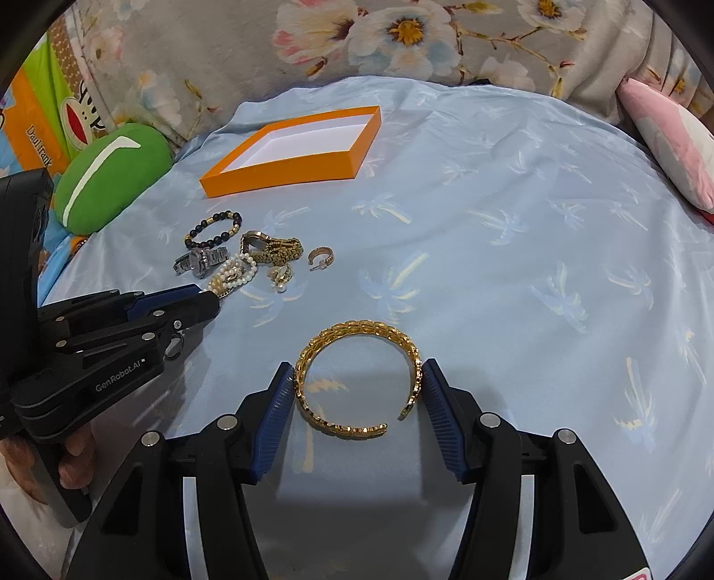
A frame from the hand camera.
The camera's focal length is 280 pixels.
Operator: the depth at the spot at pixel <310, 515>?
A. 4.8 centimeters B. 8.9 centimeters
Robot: B. 8.9 centimeters
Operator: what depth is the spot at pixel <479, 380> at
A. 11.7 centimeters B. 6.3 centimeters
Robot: A. 11.7 centimeters
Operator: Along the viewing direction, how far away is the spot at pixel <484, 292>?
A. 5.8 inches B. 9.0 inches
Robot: A. 5.8 inches
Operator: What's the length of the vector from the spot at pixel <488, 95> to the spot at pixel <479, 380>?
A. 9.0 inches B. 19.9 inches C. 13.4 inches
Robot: B. 19.9 inches
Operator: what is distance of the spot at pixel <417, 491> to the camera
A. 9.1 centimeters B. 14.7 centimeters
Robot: A. 9.1 centimeters
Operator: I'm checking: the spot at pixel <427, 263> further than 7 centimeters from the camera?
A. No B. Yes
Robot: B. Yes
